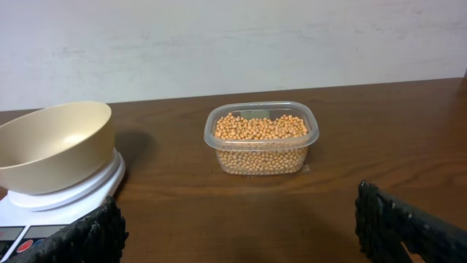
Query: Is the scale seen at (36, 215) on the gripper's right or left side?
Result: Left
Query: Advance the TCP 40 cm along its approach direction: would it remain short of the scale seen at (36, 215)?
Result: No
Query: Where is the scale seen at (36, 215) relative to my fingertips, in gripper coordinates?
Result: Left: 24.5 cm, then down: 14.8 cm, then forward: 15.0 cm
